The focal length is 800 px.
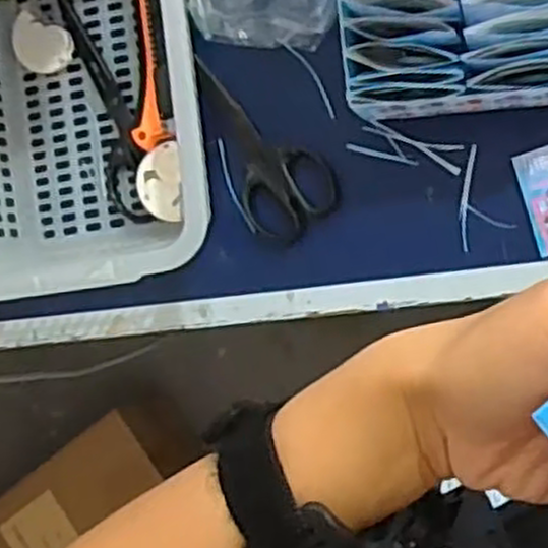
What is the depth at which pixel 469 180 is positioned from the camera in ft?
1.66

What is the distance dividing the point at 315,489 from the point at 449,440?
0.04 meters

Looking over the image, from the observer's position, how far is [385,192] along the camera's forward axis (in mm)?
525

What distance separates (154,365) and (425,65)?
3.488 feet

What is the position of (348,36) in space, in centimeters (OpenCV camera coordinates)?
(4.5, -14.2, 47.7)

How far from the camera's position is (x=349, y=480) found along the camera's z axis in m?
0.24

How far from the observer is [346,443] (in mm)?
237

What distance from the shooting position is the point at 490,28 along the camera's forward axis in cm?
44.2

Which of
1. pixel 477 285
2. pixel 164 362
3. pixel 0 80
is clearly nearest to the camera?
pixel 477 285

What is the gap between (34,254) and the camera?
60.0 centimetres

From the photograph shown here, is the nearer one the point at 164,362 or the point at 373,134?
the point at 373,134

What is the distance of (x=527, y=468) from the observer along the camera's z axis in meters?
0.23

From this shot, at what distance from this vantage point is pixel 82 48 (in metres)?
0.58

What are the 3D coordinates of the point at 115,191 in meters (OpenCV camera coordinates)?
(-0.105, -0.057, 0.576)

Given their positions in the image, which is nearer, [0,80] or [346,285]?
[346,285]

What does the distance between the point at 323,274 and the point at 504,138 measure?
0.15m

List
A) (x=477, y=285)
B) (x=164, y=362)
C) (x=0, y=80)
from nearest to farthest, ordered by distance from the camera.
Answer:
1. (x=477, y=285)
2. (x=0, y=80)
3. (x=164, y=362)

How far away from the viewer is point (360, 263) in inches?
20.83

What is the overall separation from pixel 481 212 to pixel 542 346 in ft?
1.05

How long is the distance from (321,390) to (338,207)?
11.89 inches

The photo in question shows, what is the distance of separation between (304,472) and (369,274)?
297mm

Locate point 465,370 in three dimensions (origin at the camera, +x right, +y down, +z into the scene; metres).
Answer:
(0.051, 0.026, 0.210)
